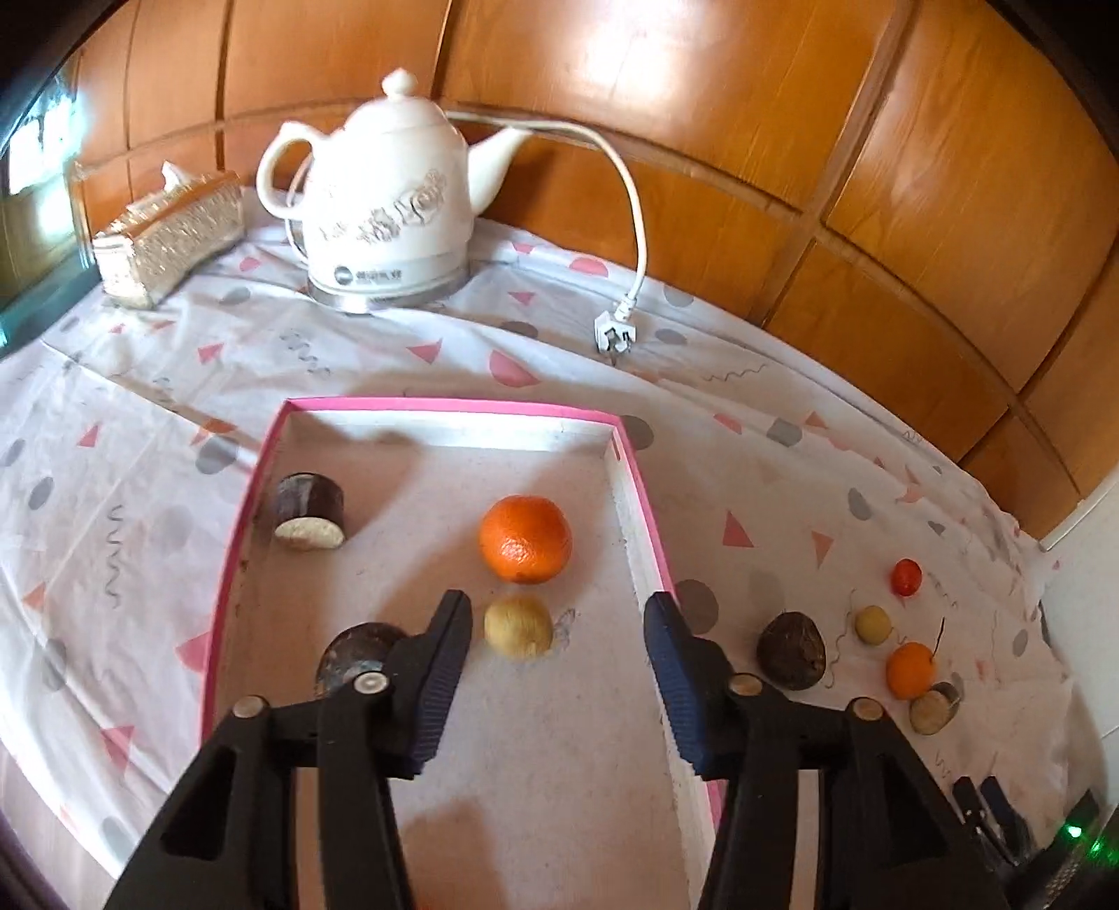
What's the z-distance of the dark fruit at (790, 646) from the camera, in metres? 0.185 metres
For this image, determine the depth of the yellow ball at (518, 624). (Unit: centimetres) 16.0 centimetres
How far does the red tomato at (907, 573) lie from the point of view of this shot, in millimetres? 255 millimetres
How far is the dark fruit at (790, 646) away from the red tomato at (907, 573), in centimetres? 17.8 centimetres
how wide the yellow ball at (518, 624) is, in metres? 0.027 metres
